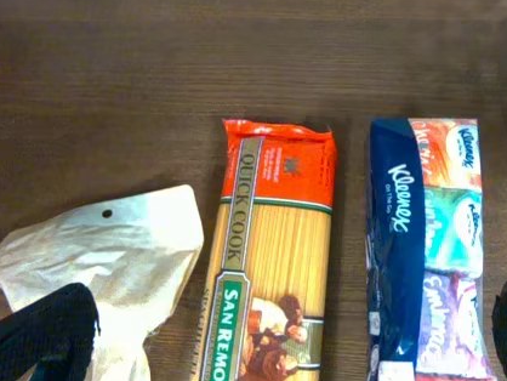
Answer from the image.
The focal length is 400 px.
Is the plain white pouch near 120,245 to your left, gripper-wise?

yes

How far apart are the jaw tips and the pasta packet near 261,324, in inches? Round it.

I estimate 7 inches.

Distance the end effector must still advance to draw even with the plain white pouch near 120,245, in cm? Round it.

Something like 16 centimeters.

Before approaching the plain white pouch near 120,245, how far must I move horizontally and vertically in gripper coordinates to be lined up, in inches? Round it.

You'd move 5 inches left and 4 inches down.

